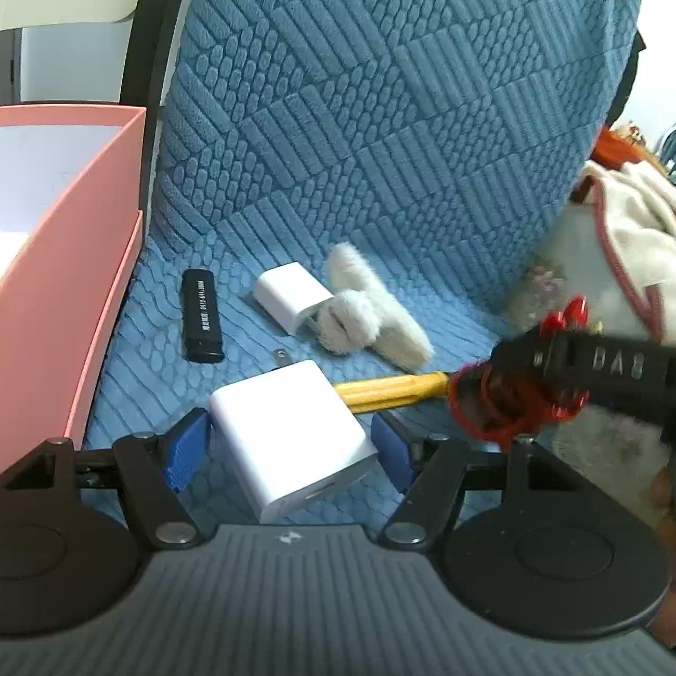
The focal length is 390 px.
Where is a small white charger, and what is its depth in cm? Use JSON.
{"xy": [290, 296], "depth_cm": 26.7}
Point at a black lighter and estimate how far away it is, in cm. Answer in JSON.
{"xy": [203, 323], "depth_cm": 25.3}
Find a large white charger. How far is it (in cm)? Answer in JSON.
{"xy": [290, 431], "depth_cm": 13.8}
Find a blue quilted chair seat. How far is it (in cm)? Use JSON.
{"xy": [168, 333], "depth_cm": 24.8}
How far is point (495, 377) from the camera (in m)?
0.209
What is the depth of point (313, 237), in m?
0.293
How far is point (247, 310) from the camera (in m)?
0.282
